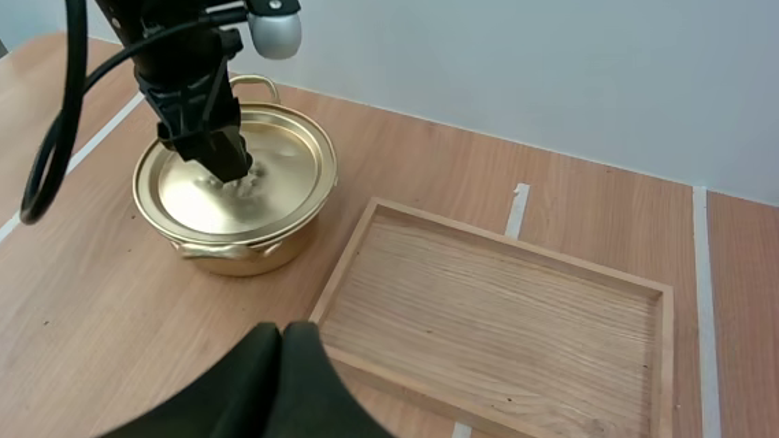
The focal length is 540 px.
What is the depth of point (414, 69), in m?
0.560
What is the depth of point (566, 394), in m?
0.388
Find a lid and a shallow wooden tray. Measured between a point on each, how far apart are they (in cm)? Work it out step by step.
Lid: pixel (181, 197), depth ≈ 43.4 cm
Shallow wooden tray: pixel (537, 346), depth ≈ 41.2 cm
Offset in the image plane ≈ 30.6 cm
Depth offset = 43.4 − 41.2 = 2.2 cm
Distance = √(offset in the image plane² + depth offset²) = √(30.6² + 2.2²) = 30.7 cm
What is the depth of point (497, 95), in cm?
54.4
